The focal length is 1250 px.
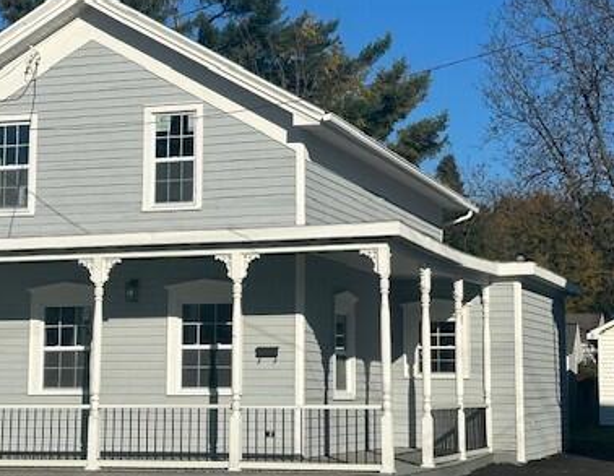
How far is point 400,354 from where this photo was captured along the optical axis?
23.5 m

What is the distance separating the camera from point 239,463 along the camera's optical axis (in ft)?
56.4

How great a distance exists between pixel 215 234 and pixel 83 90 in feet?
14.5

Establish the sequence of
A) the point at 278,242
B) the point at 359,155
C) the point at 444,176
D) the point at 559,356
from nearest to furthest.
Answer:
the point at 278,242 → the point at 359,155 → the point at 559,356 → the point at 444,176

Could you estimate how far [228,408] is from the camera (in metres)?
18.0

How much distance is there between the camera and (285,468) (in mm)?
17028

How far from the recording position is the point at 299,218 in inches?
744

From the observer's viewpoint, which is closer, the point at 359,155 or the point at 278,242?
the point at 278,242

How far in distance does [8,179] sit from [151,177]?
2641mm

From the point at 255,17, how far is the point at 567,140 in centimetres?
1524

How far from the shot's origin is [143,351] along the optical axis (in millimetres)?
19627

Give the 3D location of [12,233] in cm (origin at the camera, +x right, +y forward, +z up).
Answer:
(-482, 2048, 8)

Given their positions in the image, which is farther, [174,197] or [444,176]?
[444,176]

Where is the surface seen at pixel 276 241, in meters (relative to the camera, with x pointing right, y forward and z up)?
(-0.42, 17.45, -0.04)

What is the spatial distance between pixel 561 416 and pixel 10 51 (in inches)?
534

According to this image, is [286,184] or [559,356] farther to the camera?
[559,356]

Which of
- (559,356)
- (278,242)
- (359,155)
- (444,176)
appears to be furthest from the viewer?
(444,176)

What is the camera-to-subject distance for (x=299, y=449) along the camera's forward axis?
18260mm

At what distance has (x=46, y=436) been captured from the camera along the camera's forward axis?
790 inches

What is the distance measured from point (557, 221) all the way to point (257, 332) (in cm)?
2777

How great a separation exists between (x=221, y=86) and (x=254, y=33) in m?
31.3

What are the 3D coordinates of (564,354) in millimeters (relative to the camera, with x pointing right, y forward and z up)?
(5646, 27446, -2563)

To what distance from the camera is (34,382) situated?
795 inches
